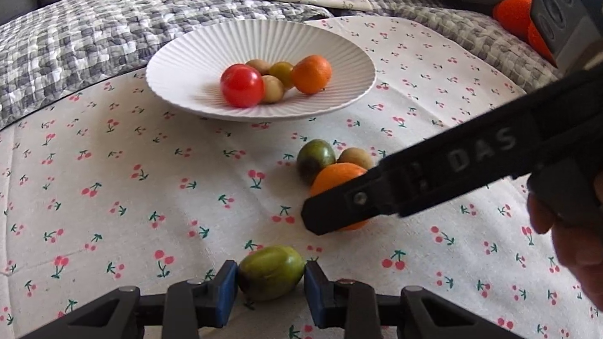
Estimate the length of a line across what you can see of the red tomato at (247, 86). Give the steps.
Actual size ≈ 3.7 cm
Edges: (219, 86), (265, 86)
Size in pixels = 265 - 219 = 46 px
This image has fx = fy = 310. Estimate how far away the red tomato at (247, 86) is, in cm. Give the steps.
Distance from the camera = focal length · actual size / size in pixels = 310 · 3.7 / 46 = 24.9 cm
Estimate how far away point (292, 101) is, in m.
0.269
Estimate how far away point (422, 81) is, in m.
0.335
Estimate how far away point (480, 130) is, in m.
0.078
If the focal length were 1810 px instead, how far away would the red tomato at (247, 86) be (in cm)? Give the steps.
Distance from the camera = focal length · actual size / size in pixels = 1810 · 3.7 / 46 = 145.6 cm
